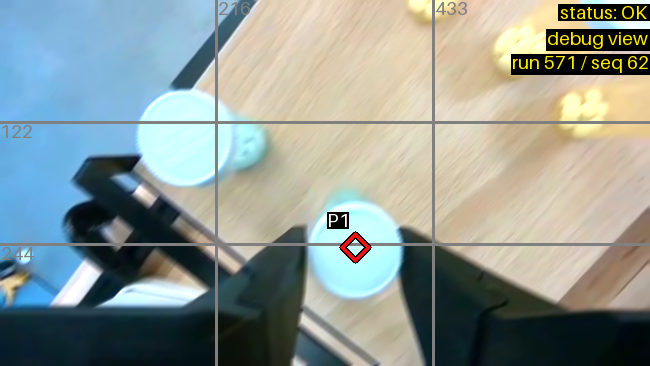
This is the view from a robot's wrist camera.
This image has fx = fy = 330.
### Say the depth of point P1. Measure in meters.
0.091 m.

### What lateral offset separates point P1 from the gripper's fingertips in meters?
Left by 0.002 m.

